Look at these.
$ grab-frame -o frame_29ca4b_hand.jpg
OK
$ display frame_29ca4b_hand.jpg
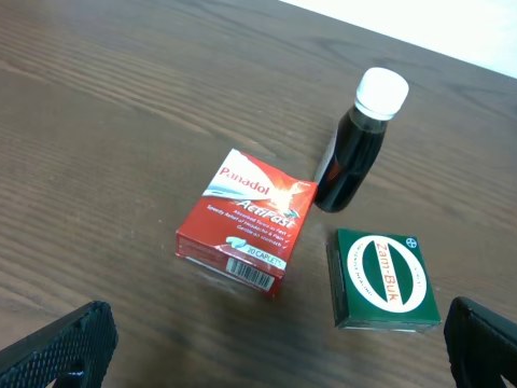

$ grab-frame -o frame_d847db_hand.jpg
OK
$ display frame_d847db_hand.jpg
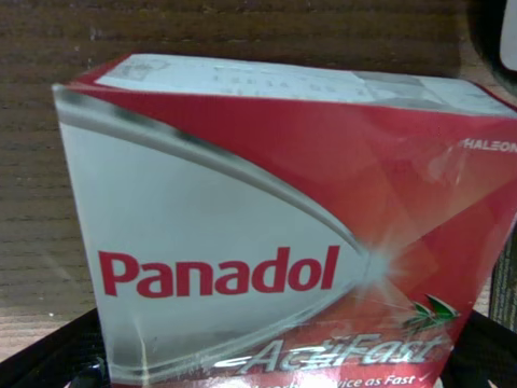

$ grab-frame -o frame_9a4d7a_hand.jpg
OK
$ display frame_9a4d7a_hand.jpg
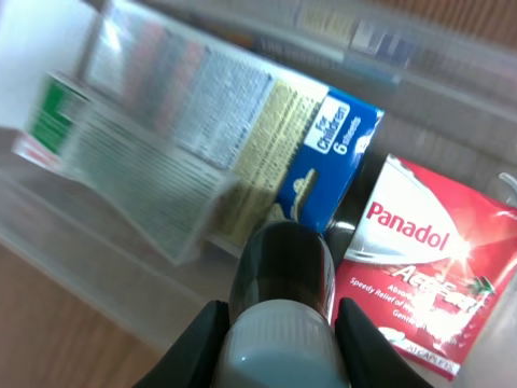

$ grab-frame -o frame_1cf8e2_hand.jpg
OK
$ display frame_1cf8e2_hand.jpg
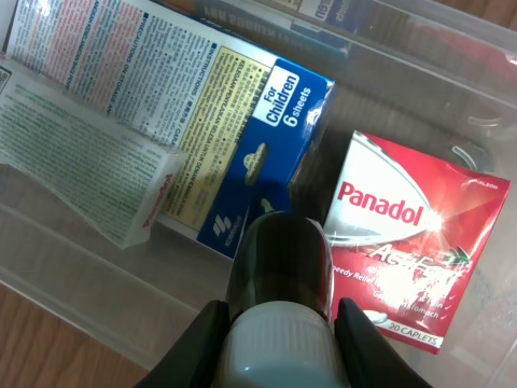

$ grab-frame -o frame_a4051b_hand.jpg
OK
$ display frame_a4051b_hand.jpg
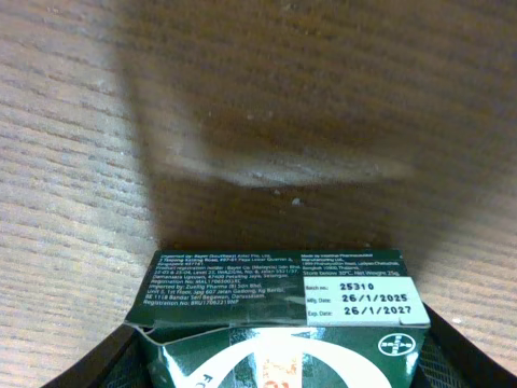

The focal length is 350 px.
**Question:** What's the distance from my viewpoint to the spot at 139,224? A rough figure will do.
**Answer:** Approximately 90 millimeters.

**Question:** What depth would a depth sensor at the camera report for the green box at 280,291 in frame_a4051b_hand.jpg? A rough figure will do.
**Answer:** It's 76 millimeters away.

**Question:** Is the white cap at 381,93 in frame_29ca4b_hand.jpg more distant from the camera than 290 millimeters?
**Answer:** No.

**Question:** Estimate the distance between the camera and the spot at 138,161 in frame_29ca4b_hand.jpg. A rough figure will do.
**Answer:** About 285 millimeters from the camera.

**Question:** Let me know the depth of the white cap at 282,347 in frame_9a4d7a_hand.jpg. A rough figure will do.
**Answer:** Close to 66 millimeters.

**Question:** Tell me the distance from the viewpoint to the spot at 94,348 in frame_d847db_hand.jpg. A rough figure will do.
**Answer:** Roughly 75 millimeters from the viewpoint.

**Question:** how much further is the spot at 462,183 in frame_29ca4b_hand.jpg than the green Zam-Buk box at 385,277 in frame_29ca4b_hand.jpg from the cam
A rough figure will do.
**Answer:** By about 116 millimeters.

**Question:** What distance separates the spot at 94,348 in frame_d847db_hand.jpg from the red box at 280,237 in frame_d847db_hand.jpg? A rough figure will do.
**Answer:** Estimated: 51 millimeters.

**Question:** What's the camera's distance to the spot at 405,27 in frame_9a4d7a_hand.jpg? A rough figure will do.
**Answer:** Somewhere near 187 millimeters.

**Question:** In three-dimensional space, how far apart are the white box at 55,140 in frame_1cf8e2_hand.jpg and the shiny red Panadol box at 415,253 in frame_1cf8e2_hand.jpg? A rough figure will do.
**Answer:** ~168 millimeters

